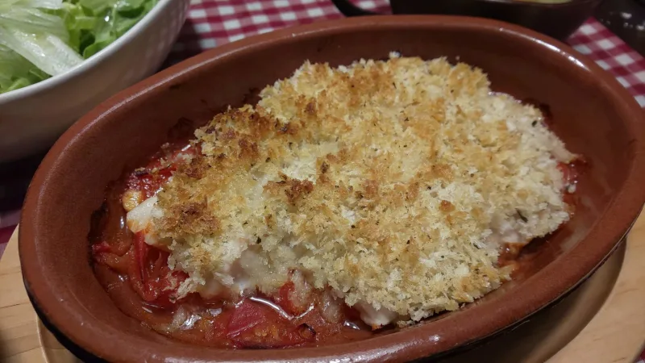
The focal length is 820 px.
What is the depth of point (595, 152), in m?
0.29
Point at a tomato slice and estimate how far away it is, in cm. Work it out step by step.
Position in the image: (264, 327)
Edges: (229, 321), (315, 338)
Size in the image = √((315 - 229)² + (338 - 321)²) = 88 px
True size ≈ 2.8 cm
Distance = focal length × true size / size in the image = 820 × 2.8 / 88 = 26.1 cm
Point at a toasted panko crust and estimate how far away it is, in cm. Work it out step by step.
Position in the image: (367, 184)
Edges: (160, 200), (570, 158)
Size in the image = √((570 - 160)² + (200 - 158)²) = 412 px
True size ≈ 13.6 cm
Distance = focal length × true size / size in the image = 820 × 13.6 / 412 = 27.1 cm
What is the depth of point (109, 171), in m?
0.28
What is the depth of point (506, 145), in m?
0.28
